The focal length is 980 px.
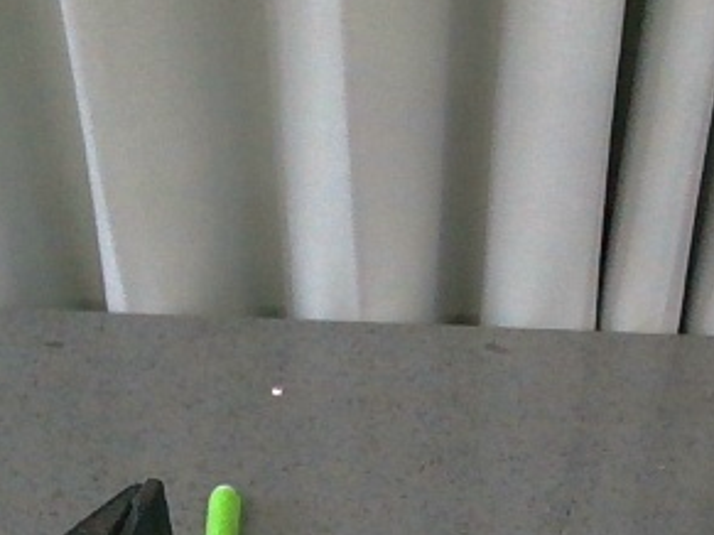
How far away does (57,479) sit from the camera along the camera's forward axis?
1.745 ft

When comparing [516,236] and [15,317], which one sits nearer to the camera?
[516,236]

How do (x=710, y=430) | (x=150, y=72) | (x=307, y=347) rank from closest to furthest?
(x=710, y=430), (x=150, y=72), (x=307, y=347)

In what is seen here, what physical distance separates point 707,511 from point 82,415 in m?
0.356

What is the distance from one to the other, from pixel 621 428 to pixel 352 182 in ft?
0.723

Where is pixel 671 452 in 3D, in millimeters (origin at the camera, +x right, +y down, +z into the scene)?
(180, 106, 540)

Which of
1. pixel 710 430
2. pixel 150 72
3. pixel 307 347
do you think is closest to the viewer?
pixel 710 430

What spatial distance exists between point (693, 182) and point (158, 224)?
0.343m

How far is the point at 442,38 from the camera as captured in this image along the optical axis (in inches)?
22.98

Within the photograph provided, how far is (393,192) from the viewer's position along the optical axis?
623mm

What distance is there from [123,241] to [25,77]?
0.116 m

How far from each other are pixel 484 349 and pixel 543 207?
101 millimetres

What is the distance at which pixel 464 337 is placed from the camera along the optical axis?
655 mm

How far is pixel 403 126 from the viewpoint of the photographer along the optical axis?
1.977ft

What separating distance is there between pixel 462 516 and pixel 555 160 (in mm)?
228

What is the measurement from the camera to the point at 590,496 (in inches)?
19.97

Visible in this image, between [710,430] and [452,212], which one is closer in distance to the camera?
[710,430]

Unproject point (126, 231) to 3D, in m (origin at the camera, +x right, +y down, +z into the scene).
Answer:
(-0.145, -0.022, 0.647)

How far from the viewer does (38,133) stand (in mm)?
662

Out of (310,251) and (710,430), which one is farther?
(310,251)

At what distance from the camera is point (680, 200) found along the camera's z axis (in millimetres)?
604

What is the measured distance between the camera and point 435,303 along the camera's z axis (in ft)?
2.241

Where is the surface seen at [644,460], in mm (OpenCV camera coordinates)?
(162, 109, 534)
